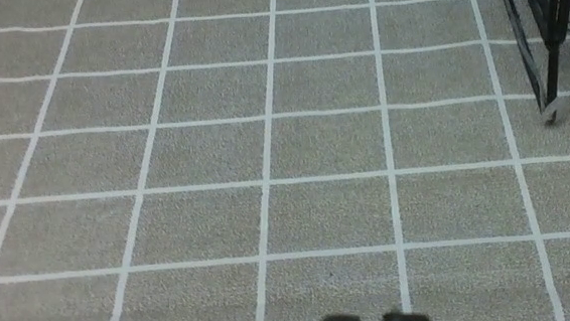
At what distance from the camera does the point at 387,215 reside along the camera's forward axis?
0.32 m

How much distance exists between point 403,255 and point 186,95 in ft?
0.43

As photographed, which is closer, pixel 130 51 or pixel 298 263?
pixel 298 263

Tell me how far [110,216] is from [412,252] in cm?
11.2

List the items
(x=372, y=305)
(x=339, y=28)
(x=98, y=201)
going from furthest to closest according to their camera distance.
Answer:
(x=339, y=28), (x=98, y=201), (x=372, y=305)

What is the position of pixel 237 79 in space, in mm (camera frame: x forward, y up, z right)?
(395, 35, -21)

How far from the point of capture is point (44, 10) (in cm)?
45.3

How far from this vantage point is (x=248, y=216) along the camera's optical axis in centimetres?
33.0

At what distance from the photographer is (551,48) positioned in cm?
34.1

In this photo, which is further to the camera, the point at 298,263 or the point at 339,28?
the point at 339,28

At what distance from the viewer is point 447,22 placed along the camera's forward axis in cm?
41.3

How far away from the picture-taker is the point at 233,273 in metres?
0.31

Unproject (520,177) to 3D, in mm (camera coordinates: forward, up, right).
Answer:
(331, -6, 87)

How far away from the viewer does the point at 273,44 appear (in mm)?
413

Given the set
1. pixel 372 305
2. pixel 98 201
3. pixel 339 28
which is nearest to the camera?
pixel 372 305

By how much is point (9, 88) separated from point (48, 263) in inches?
4.41

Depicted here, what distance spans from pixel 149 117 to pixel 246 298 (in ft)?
0.36

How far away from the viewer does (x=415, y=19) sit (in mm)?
417

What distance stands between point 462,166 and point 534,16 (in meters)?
0.08

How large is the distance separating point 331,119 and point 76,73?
120 millimetres

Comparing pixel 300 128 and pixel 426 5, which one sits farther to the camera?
pixel 426 5

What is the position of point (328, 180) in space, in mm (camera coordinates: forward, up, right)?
(341, -8, 16)

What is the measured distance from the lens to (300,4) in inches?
17.24
